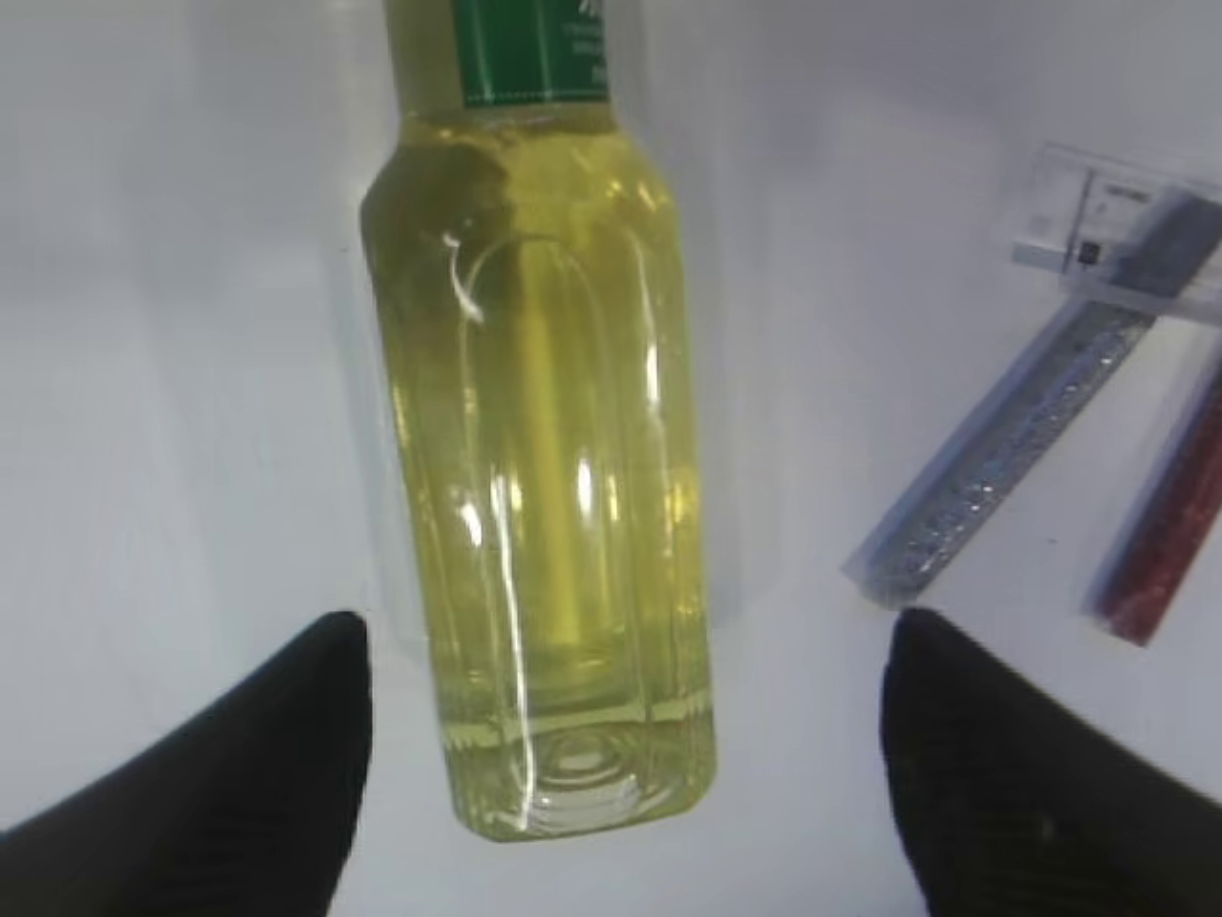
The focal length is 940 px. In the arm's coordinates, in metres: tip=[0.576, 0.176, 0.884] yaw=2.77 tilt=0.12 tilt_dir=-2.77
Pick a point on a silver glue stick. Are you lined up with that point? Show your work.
Silver glue stick: at (1012, 449)
Where the gripper would land: (596, 502)
Gap right in the image ≈ 0.111 m
Gap up in the image ≈ -0.008 m, ignoring height (the point only appears above the landing spot because of the viewpoint)
Image right, in the arm's axes = (cos(yaw), sin(yaw)) = (cos(2.77), sin(2.77)) = (-0.932, 0.363)
Image up, in the arm's axes = (-sin(yaw), cos(yaw)) = (-0.363, -0.932)
Move = gap right × image right + gap up × image up = 0.111 × (-0.932, 0.363) + (-0.008) × (-0.363, -0.932) = (-0.101, 0.048) m
Goal = tip + move = (0.576, 0.176) + (-0.101, 0.048) = (0.475, 0.224) m
Distance to move = √((-0.101)² + 0.048²) = 0.112 m
Lined up (within 0.02 m)? 0.112 ≥ 0.02, so no
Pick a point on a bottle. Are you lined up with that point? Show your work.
Bottle: at (539, 461)
Where the gripper would land: (596, 502)
Gap right in the image ≈ -0.011 m
Gap up in the image ≈ 0.009 m
Image right, in the arm's axes = (cos(yaw), sin(yaw)) = (cos(2.77), sin(2.77)) = (-0.932, 0.363)
Image up, in the arm's axes = (-sin(yaw), cos(yaw)) = (-0.363, -0.932)
Move = gap right × image right + gap up × image up = -0.011 × (-0.932, 0.363) + 0.009 × (-0.363, -0.932) = (0.007, -0.012) m
Goal = tip + move = (0.576, 0.176) + (0.007, -0.012) = (0.583, 0.164) m
Distance to move = √(0.007² + (-0.012)²) = 0.014 m
Lined up (within 0.02 m)? 0.014 < 0.02, so yes
